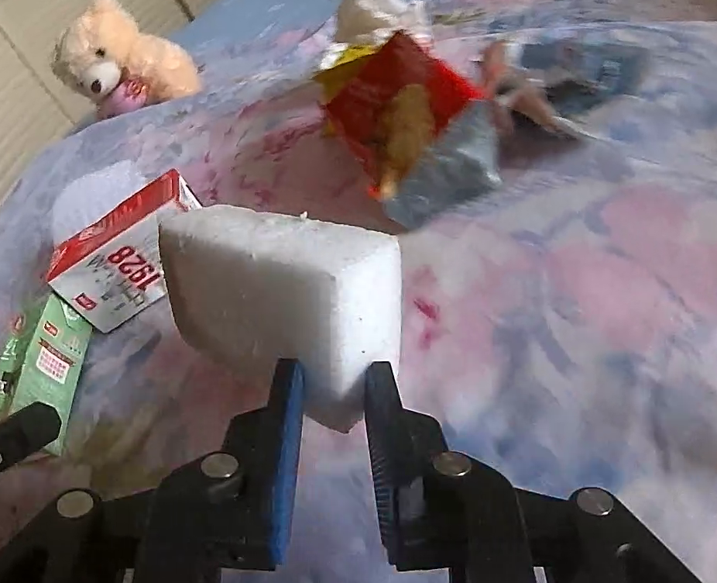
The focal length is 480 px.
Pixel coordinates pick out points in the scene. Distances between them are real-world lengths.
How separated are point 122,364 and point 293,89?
0.229m

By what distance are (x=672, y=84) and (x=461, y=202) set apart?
13.0cm

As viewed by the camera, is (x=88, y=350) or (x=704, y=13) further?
(x=704, y=13)

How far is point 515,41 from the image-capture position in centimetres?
18.3

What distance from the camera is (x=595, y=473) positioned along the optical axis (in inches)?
4.43

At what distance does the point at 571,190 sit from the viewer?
173 mm

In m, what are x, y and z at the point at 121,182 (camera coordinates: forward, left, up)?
(0.257, 0.143, 0.064)

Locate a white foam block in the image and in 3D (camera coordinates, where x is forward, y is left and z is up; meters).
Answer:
(288, 297), at (0.114, 0.017, -0.001)

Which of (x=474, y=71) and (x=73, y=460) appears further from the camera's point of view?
(x=474, y=71)

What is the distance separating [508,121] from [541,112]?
16mm

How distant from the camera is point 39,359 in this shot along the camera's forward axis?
0.190 m

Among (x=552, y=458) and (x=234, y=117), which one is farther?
(x=234, y=117)

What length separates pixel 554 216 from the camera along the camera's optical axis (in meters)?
0.170

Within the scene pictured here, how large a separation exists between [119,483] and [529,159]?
221mm

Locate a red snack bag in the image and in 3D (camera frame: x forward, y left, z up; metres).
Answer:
(396, 111), at (0.178, -0.016, 0.070)

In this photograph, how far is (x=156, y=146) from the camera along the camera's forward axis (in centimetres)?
37.2

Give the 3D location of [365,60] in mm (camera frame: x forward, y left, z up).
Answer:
(192, -4, 101)

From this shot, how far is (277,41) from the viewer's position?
61.1 cm

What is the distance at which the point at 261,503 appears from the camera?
0.073 m
